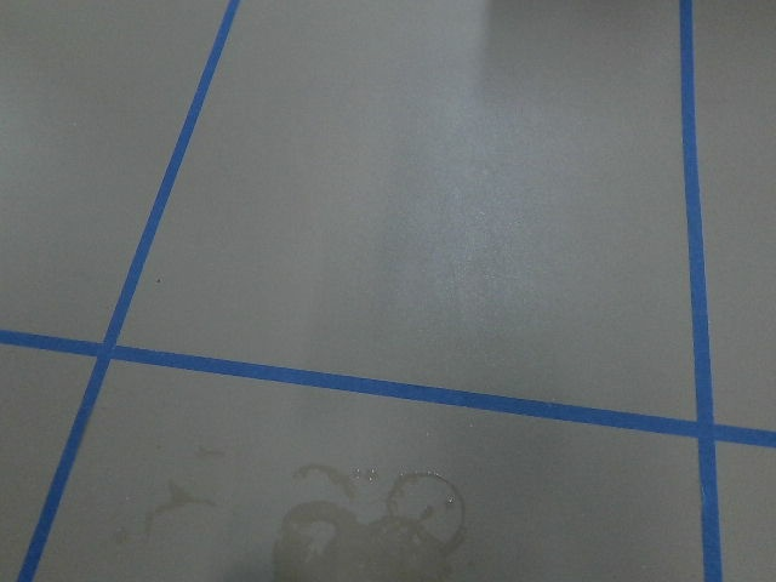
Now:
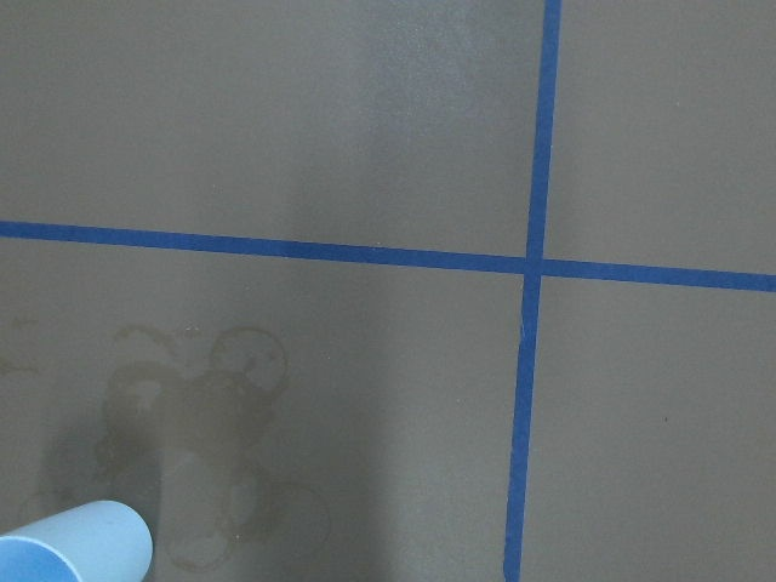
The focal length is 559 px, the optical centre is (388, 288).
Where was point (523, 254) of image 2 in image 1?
[694, 418]
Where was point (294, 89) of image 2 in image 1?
[474, 262]
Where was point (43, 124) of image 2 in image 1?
[254, 279]
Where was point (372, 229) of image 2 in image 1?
[547, 386]
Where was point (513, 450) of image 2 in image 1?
out of view
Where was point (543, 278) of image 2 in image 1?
[717, 443]
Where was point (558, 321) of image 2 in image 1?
[738, 488]
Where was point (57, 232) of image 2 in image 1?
[253, 370]
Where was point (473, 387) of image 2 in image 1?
[658, 553]
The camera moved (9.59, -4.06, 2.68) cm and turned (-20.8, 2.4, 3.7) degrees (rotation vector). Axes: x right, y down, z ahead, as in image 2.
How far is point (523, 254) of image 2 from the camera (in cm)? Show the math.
Same point in image 1: (694, 418)
Lens distortion: small
With the camera's turn undone = (694, 418) rotated by (20.8, -2.4, -3.7) degrees = (662, 193)
Parallax in x = 662 - 523 = 139 px
Pixels from centre = 662 - 388 = 274 px
Depth = (focal length · move right - pixels from centre · move ahead) / parallax = (559 · 9.59 - 274 · 2.68) / 139 = (5360.81 - 734.32) / 139 = 4626.49 / 139 = 33.3 cm
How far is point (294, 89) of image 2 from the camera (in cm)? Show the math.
Same point in image 1: (474, 262)
Lens distortion: small
With the camera's turn undone = (474, 262) rotated by (20.8, -2.4, -3.7) degrees = (448, 41)
Parallax in x = 448 - 294 = 154 px
Pixels from centre = 448 - 388 = 60 px
Depth = (focal length · move right - pixels from centre · move ahead) / parallax = (559 · 9.59 - 60 · 2.68) / 154 = (5360.81 - 160.8) / 154 = 5200.01 / 154 = 33.8 cm
